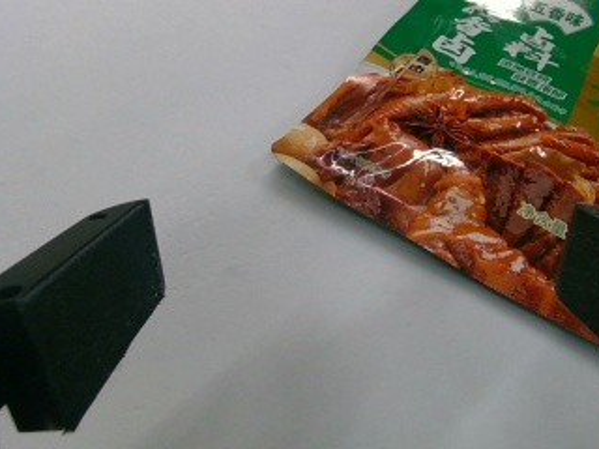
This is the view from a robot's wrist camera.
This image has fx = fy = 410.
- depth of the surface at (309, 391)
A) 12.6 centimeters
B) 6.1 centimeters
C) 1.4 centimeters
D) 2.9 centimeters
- A
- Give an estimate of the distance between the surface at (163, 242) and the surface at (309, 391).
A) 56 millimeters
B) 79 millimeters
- B
